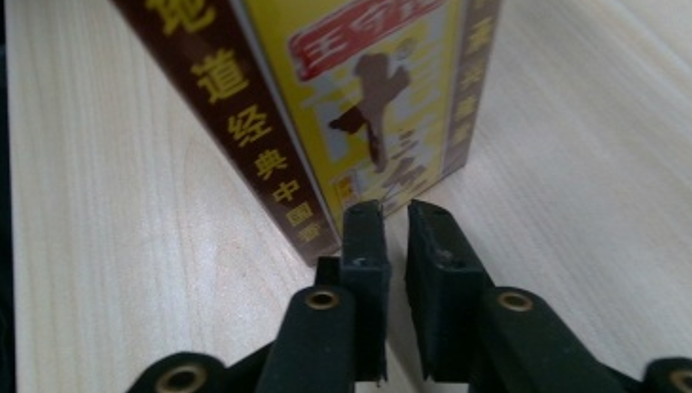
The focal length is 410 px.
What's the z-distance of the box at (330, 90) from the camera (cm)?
The box at (330, 90) has a depth from the camera of 7.1cm.

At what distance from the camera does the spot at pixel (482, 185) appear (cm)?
The spot at pixel (482, 185) is at a depth of 12.5cm.

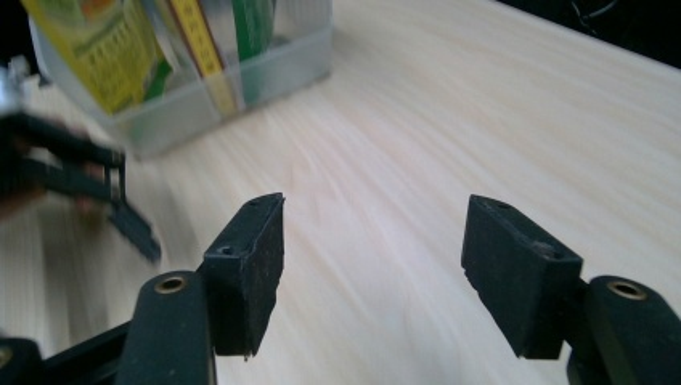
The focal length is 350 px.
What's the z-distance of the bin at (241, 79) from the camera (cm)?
The bin at (241, 79) has a depth from the camera of 31.1cm.

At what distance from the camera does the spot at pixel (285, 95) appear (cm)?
The spot at pixel (285, 95) is at a depth of 35.1cm.

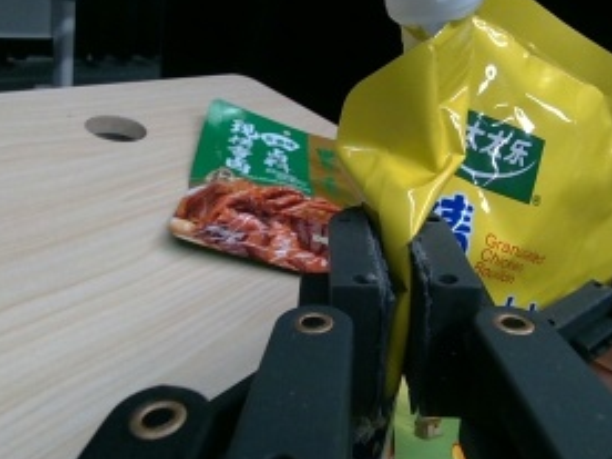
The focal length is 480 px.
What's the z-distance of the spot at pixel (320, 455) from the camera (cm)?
The spot at pixel (320, 455) has a depth from the camera of 5.0cm.

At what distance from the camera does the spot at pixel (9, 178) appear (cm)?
The spot at pixel (9, 178) is at a depth of 33.6cm.

